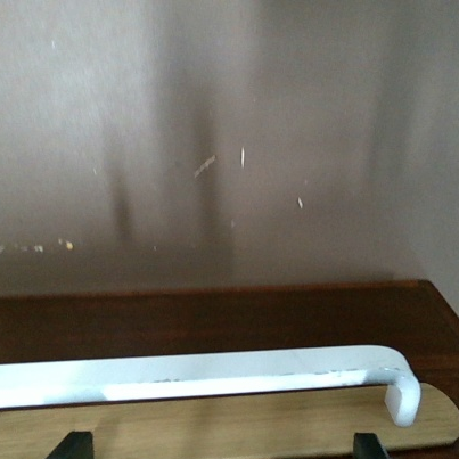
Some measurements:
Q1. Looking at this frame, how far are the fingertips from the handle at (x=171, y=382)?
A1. approx. 3.3 cm

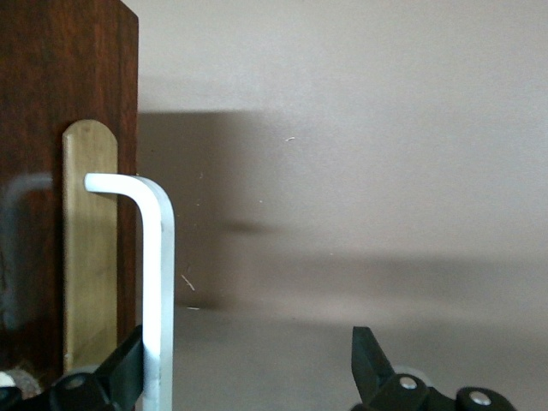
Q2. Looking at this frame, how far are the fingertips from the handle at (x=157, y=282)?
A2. approx. 6.1 cm

